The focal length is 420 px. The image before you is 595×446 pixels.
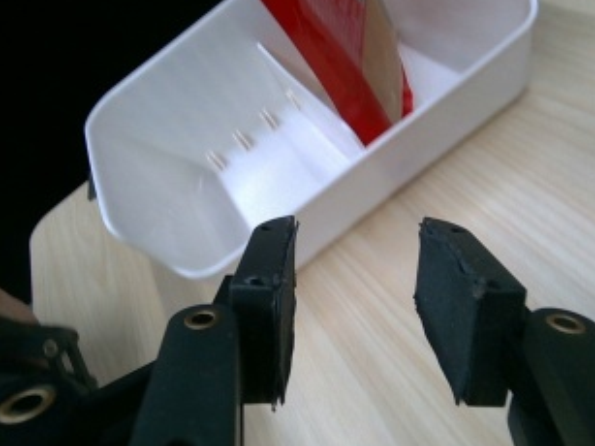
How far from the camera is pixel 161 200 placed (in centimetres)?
27.3

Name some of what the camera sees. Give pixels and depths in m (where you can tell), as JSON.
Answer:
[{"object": "white divided tray", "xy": [446, 78]}, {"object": "red packet", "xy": [342, 45], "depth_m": 0.187}]

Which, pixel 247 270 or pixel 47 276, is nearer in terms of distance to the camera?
pixel 247 270

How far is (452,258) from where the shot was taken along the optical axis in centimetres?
8.0

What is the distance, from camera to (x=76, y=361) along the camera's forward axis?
181 millimetres

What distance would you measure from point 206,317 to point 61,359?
0.137 metres

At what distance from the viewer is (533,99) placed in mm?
233

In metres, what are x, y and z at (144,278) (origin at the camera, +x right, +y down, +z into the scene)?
(-0.110, 0.040, 0.309)

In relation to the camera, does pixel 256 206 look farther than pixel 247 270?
Yes

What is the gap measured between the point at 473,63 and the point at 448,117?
0.083m

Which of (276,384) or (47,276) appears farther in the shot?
(47,276)

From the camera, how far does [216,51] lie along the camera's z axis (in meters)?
0.277

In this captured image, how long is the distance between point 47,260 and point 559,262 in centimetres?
39.6

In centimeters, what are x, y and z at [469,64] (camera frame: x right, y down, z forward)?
(11.2, -10.2, 26.7)

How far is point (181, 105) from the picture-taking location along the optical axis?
0.290 meters

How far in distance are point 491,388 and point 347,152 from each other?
0.212m

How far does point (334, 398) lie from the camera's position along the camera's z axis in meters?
0.197

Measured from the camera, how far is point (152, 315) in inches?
11.22
